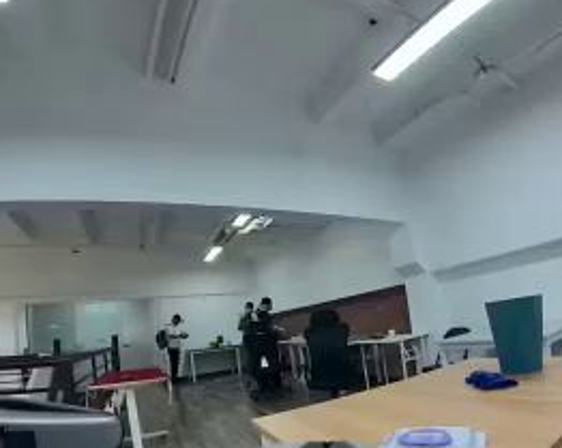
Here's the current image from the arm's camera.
From the spot at x=194, y=9, how far is the pack near x=434, y=440?
Approximately 2.86 m
camera to the pack near x=434, y=440 distance pls
Approximately 0.49 m
distance the spot at x=222, y=28 and the spot at x=181, y=206
Approximately 1.49 m
